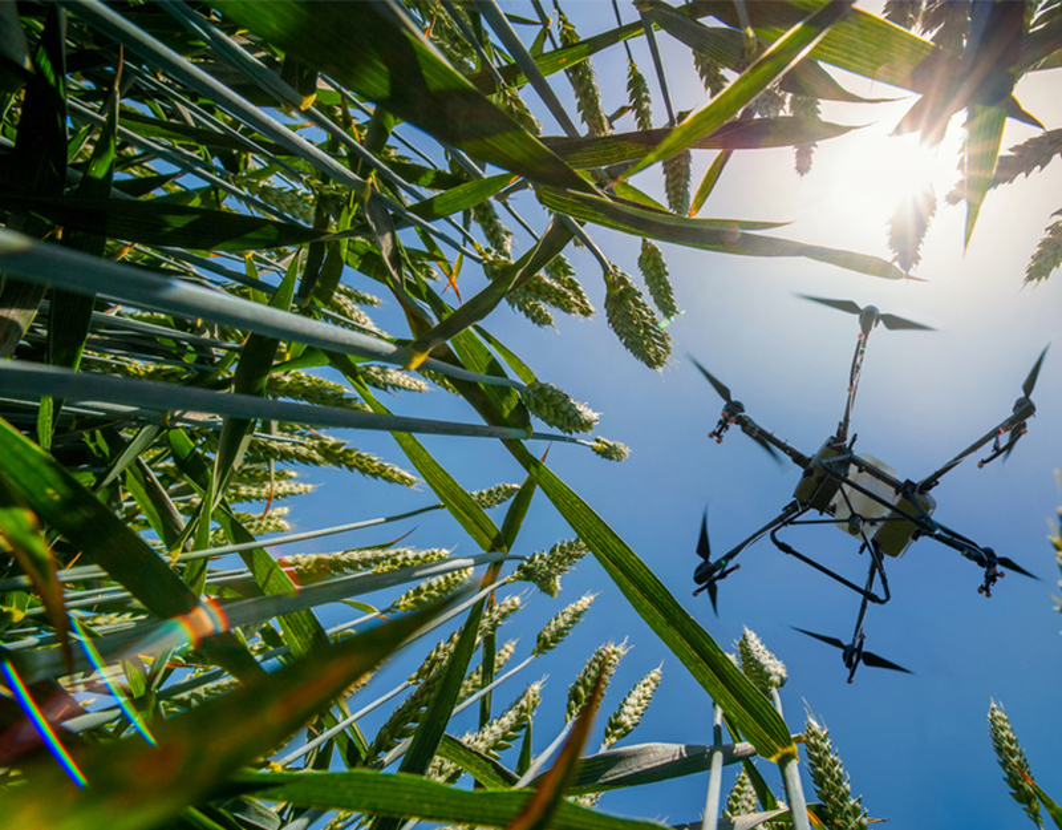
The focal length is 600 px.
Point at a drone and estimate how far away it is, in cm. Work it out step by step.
Position in the image: (862, 494)
Edge pixels: (694, 595), (1045, 353)
Span in pixels = sqrt((1045 - 694)^2 + (595 - 353)^2) = 426 px
Actual span: about 274.2 cm
Depth = focal length * actual span / span in pixels = 600 * 274.2 / 426 = 386.2 cm
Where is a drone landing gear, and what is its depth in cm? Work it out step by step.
Position in the image: (838, 577)
Edge pixels: (771, 541), (891, 595)
Span in pixels = sqrt((891 - 771)^2 + (595 - 541)^2) = 132 px
Actual span: about 85.2 cm
Depth = focal length * actual span / span in pixels = 600 * 85.2 / 132 = 387.3 cm
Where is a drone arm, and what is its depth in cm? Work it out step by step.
Position in the image: (973, 449)
Edge pixels: (917, 490), (1026, 411)
Span in pixels = sqrt((1026 - 917)^2 + (490 - 411)^2) = 135 px
Actual span: about 70.6 cm
Depth = focal length * actual span / span in pixels = 600 * 70.6 / 135 = 313.8 cm
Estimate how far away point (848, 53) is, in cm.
100.2
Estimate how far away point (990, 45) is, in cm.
93.7
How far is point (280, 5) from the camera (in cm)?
79.8
